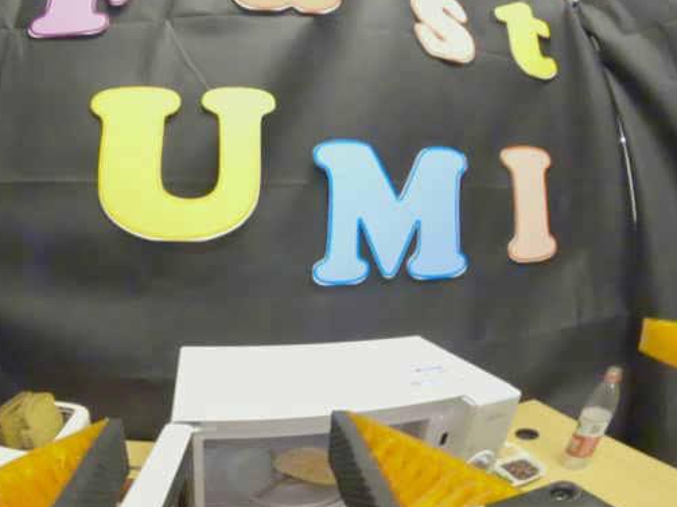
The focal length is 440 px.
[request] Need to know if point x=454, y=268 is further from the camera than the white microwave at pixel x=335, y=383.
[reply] yes
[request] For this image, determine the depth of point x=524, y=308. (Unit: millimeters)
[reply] Somewhere near 1012 mm.
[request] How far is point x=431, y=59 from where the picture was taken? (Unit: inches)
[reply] Around 37.5 in.
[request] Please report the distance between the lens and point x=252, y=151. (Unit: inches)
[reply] Around 31.1 in.
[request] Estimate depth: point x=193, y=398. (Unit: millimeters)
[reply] I'd say 447 mm.
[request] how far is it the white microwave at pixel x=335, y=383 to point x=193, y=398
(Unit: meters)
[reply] Best guess: 0.179 m.
